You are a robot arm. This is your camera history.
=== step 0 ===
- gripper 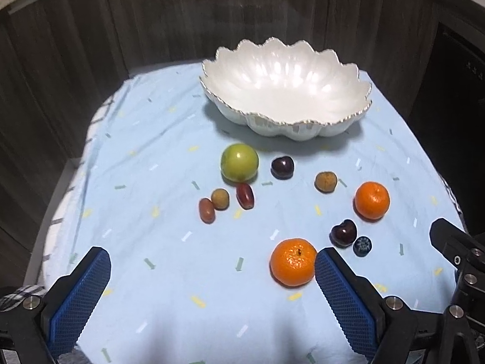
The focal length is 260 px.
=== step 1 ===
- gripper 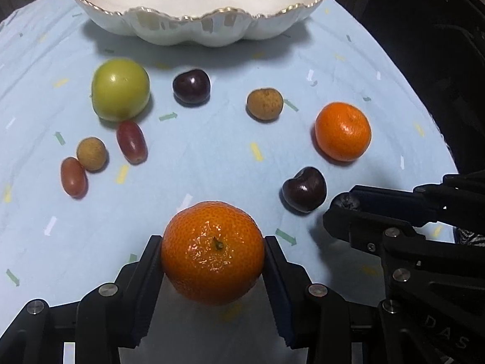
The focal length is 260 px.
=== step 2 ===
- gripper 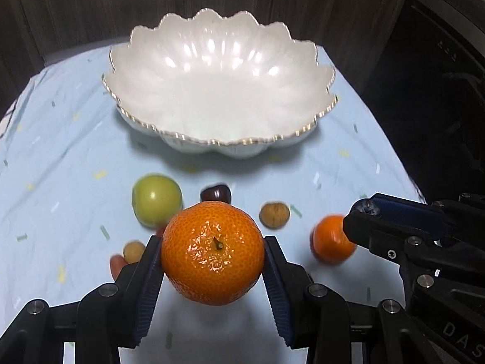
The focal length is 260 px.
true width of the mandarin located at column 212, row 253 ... 4.5 cm
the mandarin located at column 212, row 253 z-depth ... 9.6 cm
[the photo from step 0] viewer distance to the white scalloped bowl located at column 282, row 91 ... 45.5 cm
